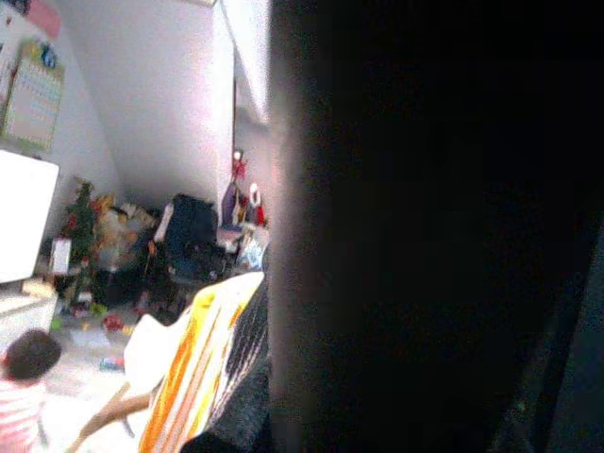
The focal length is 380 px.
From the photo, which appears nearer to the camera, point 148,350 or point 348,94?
point 348,94

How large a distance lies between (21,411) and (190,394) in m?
0.71

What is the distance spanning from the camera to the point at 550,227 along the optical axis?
55 mm

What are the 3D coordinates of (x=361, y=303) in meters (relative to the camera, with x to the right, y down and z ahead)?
(0.010, 0.014, 0.066)

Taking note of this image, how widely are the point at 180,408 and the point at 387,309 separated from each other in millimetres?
927

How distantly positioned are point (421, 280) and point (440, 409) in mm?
28

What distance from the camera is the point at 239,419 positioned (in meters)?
0.08

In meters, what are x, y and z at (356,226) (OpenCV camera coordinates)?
(0.009, 0.001, 0.061)

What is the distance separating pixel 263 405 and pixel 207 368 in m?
0.86

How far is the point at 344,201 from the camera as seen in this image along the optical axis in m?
0.06

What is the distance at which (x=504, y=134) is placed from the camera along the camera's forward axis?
0.167 feet

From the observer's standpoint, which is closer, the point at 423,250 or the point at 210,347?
the point at 423,250

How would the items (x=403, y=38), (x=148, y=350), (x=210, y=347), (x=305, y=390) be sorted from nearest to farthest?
1. (x=403, y=38)
2. (x=305, y=390)
3. (x=210, y=347)
4. (x=148, y=350)

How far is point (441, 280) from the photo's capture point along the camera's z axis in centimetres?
6.2

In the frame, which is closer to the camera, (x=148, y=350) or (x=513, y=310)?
(x=513, y=310)

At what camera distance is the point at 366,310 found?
6.6 centimetres

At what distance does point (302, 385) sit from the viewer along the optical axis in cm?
7.6

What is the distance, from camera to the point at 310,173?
0.06 metres

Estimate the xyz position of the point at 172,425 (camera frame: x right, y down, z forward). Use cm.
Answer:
(-29.1, 45.4, 84.5)

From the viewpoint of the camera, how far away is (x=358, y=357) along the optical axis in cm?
6.8

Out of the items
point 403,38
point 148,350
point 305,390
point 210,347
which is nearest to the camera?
point 403,38

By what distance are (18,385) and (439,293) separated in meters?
1.52
